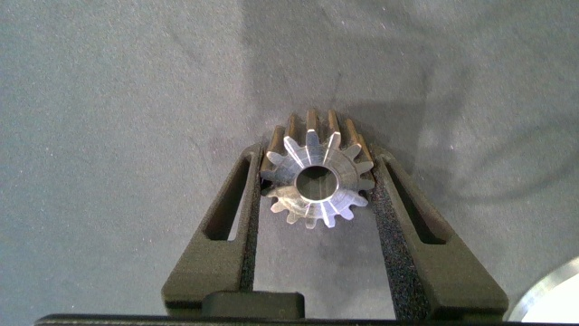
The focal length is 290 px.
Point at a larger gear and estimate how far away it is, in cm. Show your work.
Position in the image: (314, 175)
Edges: (273, 183), (368, 154)
Apparent size = √((368 − 273)² + (183 − 154)²) = 99 px
Physical size ≈ 3.6 cm
Distance from the camera = focal length × physical size ÷ apparent size = 290 × 3.6 ÷ 99 = 10.5 cm
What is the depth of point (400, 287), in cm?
8.2
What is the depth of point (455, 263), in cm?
7.1
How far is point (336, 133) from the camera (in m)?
0.10
